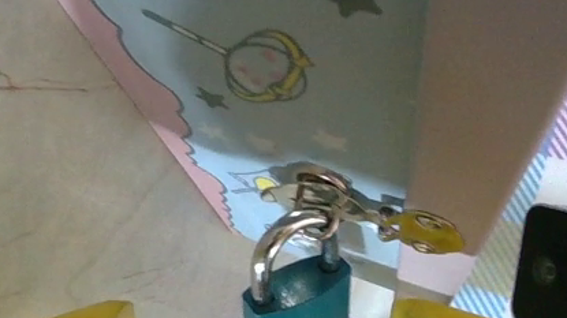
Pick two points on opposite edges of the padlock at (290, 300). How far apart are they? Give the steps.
Actual size ~ 2.5 cm
Edge pixels: (243, 300), (349, 300)
Size in pixels = 349 - 243 = 106 px
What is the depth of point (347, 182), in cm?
10.4
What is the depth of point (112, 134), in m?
0.11
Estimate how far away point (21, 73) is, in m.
0.09
